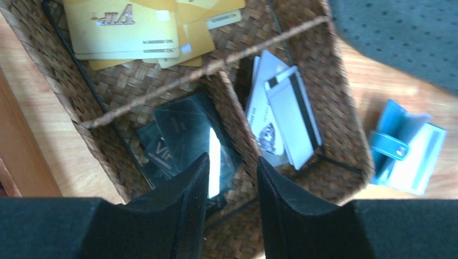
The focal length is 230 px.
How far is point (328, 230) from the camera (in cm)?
4.3
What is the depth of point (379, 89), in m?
0.299
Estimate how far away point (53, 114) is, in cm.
20.0
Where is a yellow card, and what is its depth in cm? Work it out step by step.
Pixel: (120, 25)
Edge pixels: (68, 26), (176, 26)
Span in the image = 176 - 68 = 108 px
Actual span ≈ 8.6 cm
Distance = focal length × actual span / span in the image = 230 × 8.6 / 108 = 18.3 cm
